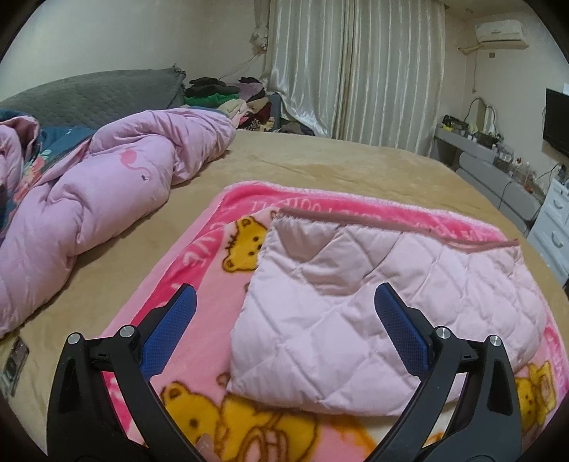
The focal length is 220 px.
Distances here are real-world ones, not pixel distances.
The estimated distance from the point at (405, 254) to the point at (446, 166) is 152 cm.
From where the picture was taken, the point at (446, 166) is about 125 cm away.
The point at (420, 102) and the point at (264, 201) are 261 cm apart.
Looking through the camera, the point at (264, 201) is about 60 cm away.
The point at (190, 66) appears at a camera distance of 174 cm.
